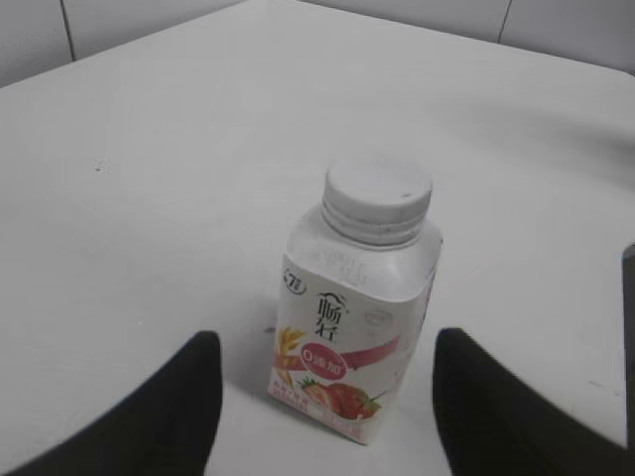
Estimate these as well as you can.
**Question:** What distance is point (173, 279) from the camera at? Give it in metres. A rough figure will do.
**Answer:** 0.29 m

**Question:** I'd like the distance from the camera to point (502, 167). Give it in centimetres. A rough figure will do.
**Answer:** 41 cm

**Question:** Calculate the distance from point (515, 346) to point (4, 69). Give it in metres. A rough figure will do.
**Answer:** 0.53 m

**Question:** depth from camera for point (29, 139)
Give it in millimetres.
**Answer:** 394 mm

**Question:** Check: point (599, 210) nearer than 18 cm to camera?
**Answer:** Nope

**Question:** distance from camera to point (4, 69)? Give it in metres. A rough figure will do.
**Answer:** 0.49 m

